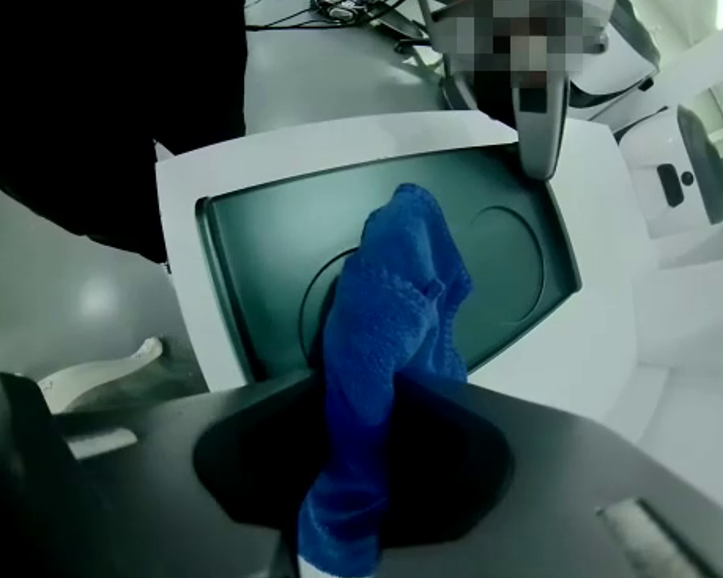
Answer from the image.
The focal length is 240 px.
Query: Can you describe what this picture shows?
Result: A blue cloth is held in my gripper above a white-framed surface with a dark green recessed panel, with a grey floor and white equipment around it.
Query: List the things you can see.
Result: Blue cloth, gripper, white-framed green panel, cables, white equipment, grey floor
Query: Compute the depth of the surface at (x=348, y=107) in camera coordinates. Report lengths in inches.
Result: 38.5 inches
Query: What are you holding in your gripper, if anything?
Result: I'm holding a blue cloth.
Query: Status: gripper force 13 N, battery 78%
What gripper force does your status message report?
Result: 13 N
